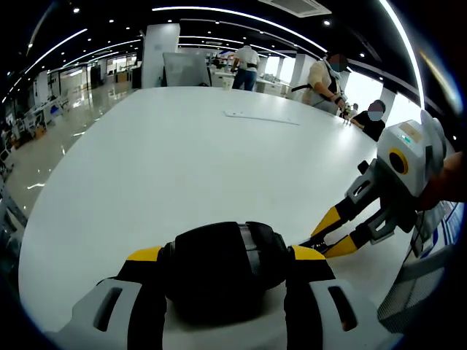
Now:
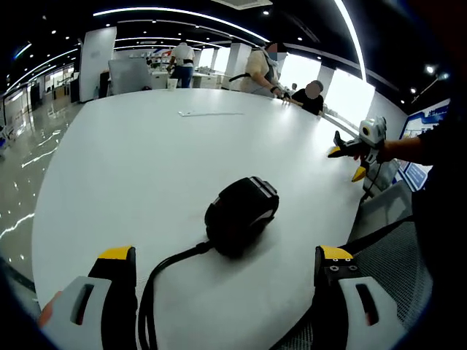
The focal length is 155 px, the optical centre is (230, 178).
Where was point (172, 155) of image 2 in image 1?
[194, 157]
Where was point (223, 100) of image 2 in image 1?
[278, 108]
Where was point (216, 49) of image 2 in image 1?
[282, 58]
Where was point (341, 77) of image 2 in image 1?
[401, 103]
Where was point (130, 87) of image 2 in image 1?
[188, 82]
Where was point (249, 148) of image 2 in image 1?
[293, 165]
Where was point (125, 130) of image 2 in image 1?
[160, 121]
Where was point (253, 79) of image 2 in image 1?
[314, 89]
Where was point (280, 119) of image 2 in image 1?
[339, 139]
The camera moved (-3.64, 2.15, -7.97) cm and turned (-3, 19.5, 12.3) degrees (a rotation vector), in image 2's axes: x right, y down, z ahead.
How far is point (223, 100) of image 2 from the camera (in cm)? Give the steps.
Same point in image 1: (278, 108)
Lens distortion: too large to triangulate
Estimated depth ≈ 83.8 cm
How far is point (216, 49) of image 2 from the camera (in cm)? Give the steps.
Same point in image 1: (282, 58)
Lens distortion: too large to triangulate
Estimated depth ≈ 500.3 cm
